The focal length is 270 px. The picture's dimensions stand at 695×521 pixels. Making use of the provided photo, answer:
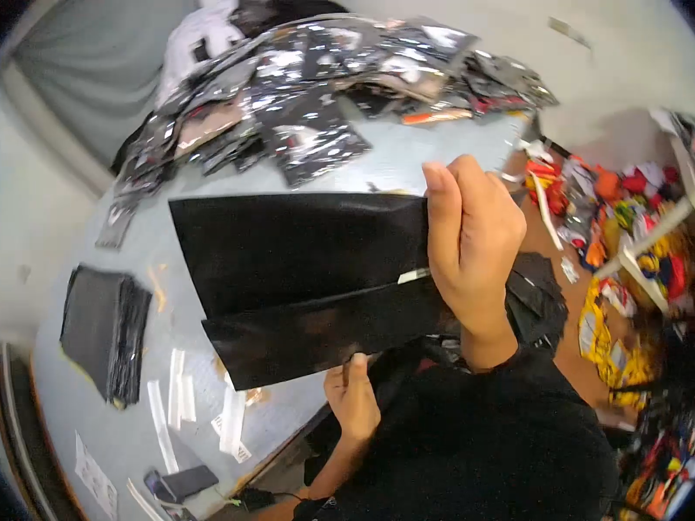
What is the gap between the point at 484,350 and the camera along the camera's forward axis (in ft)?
0.884

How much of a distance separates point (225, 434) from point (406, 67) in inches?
33.96

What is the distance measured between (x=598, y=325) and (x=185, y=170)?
1743 millimetres

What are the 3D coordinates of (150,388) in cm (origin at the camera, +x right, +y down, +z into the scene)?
(-44.2, 28.5, 42.5)

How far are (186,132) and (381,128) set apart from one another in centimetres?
50.4

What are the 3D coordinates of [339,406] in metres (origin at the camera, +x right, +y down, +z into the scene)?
(-0.009, 0.157, 0.256)

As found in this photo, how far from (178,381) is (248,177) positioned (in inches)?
19.03

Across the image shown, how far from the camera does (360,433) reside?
9.93 inches

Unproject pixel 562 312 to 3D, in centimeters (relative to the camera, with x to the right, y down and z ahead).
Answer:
(86.6, 21.2, 80.3)

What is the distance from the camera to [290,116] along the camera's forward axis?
22.28 inches

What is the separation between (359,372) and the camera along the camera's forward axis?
0.801 feet

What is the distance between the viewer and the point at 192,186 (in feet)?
2.072

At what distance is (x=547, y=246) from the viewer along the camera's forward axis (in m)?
1.043

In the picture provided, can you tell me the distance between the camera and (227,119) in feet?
1.707

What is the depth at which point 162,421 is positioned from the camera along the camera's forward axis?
1.278 ft

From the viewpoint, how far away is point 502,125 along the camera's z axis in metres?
0.534

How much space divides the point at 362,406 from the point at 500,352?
173 mm
